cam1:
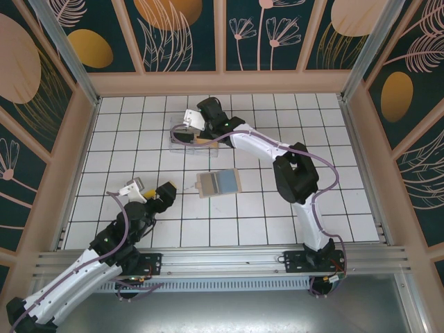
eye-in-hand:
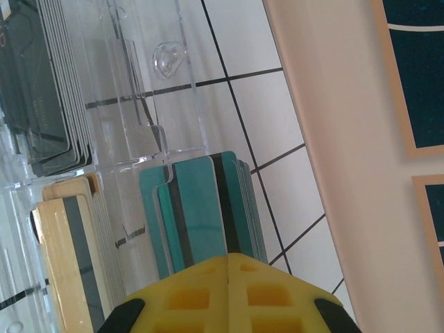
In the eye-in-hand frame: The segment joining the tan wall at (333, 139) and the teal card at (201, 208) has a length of 276 mm.
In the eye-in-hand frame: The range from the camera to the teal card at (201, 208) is 128 mm.
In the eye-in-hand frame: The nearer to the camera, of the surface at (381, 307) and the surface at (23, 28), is the surface at (23, 28).
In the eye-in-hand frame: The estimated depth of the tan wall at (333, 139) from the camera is 351 mm.
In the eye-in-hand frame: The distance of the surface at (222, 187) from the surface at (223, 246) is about 27 mm.
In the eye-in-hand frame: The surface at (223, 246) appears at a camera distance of 123 mm.
